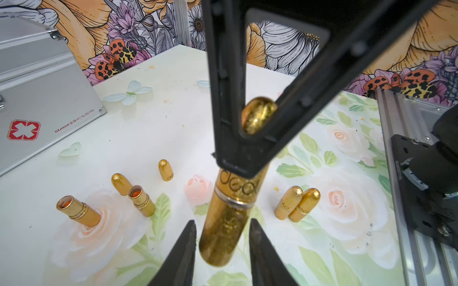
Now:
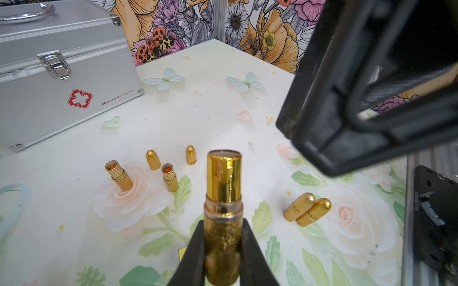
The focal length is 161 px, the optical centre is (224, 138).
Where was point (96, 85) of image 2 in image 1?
[43, 111]
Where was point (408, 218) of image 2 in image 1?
[394, 188]
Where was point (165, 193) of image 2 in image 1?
[141, 219]
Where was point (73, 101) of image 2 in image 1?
[15, 134]
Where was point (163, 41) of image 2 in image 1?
[124, 54]
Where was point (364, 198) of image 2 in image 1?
[351, 178]
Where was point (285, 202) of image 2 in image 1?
[274, 199]
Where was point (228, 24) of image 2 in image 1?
[192, 28]
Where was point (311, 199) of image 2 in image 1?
[299, 192]
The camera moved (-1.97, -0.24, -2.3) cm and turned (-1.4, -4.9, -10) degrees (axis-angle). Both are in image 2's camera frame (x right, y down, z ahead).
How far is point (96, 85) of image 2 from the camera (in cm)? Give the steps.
Match in image 1: (43, 111)
Lens distortion: small
Corrected for the turn = (43, 111) rotated by (1.4, 4.9, 10) degrees = (77, 82)
Disparity in x = 77 − 96 = -19 px
Pixels from centre = 77 − 224 = -147 px
Depth = (focal length × move right − pixels from centre × move ahead) ÷ disparity = (161 × (-1.97) − (-147) × (-2.3)) ÷ (-19) = (-317.17 − 338.1) ÷ (-19) = -655.27 ÷ (-19) = 34.5 cm
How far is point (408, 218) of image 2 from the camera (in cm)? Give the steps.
Match in image 1: (394, 188)
Lens distortion: small, but non-square pixels can throw off triangulation
Depth ≈ 28.1 cm
